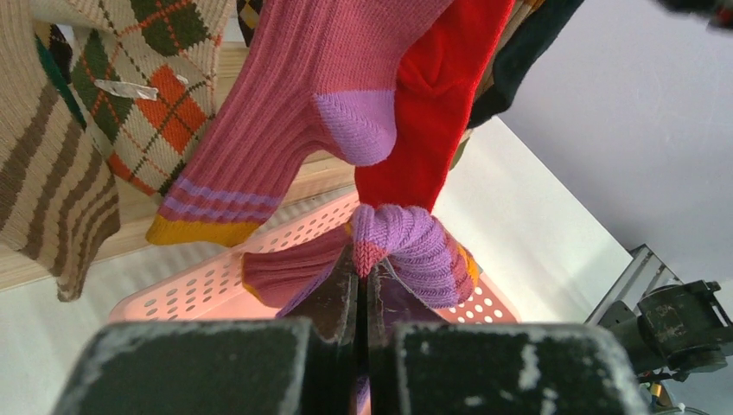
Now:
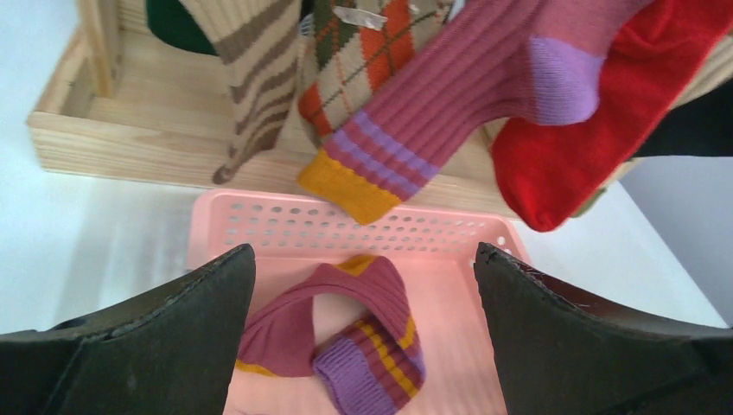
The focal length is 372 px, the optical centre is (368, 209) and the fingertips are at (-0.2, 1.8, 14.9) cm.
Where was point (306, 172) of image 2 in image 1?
[152, 235]
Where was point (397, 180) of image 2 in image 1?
[246, 214]
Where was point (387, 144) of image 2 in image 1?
[221, 196]
